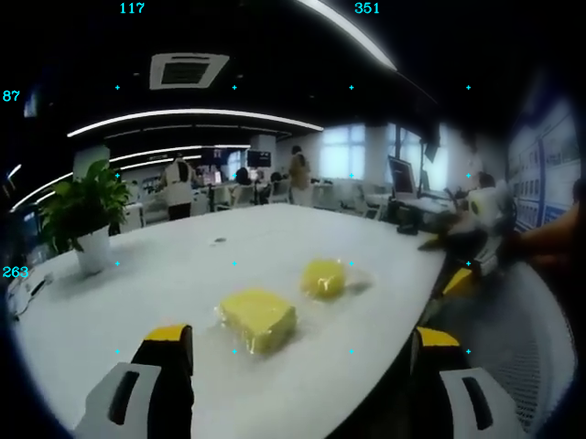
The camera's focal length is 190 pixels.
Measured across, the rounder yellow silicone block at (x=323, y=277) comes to 7.9 cm.
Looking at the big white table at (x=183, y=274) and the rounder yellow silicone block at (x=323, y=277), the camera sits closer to the rounder yellow silicone block.
